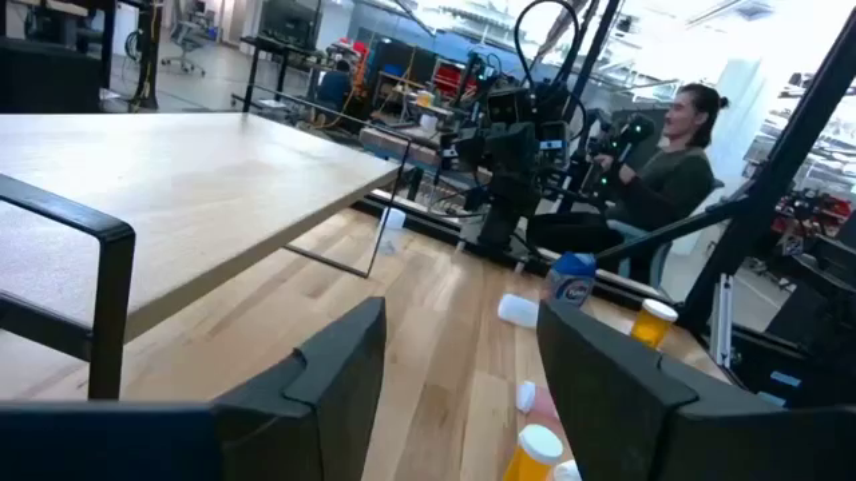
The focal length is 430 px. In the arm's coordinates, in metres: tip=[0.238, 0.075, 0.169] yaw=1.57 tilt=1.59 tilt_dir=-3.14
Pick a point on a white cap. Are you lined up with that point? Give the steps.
White cap: pixel (539, 441)
Where the gripper would land if lowered vertically: (420, 450)
Offset right in the picture ~ 0.100 m
Offset up in the picture ~ 0.118 m
Picture right, in the arm's axes = (cos(yaw), sin(yaw)) = (cos(1.57), sin(1.57)) = (0.001, 1.000)
Picture up, in the arm's axes = (-sin(yaw), cos(yaw)) = (-1.000, 0.001)
Move = offset right * picture right + offset up * picture up = 0.100 * (0.001, 1.000) + 0.118 * (-1.000, 0.001) = (-0.118, 0.100) m
Goal = tip + move = (0.238, 0.075) + (-0.118, 0.100) = (0.120, 0.175) m
Distance to move = sqrt((-0.118)**2 + 0.100**2) = 0.155 m
Lined up (within 0.02 m)? 0.155 >= 0.02, so no
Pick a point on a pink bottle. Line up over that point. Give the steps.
Pink bottle: pixel (532, 394)
Where the gripper would land if lowered vertically: (420, 450)
Offset right in the picture ~ 0.139 m
Offset up in the picture ~ 0.229 m
Picture right, in the arm's axes = (cos(yaw), sin(yaw)) = (cos(1.57), sin(1.57)) = (0.001, 1.000)
Picture up, in the arm's axes = (-sin(yaw), cos(yaw)) = (-1.000, 0.001)
Move = offset right * picture right + offset up * picture up = 0.139 * (0.001, 1.000) + 0.229 * (-1.000, 0.001) = (-0.229, 0.139) m
Goal = tip + move = (0.238, 0.075) + (-0.229, 0.139) = (0.009, 0.214) m
Distance to move = sqrt((-0.229)**2 + 0.139**2) = 0.268 m
Lined up before moving (within 0.02 m)? 0.268 >= 0.02, so no
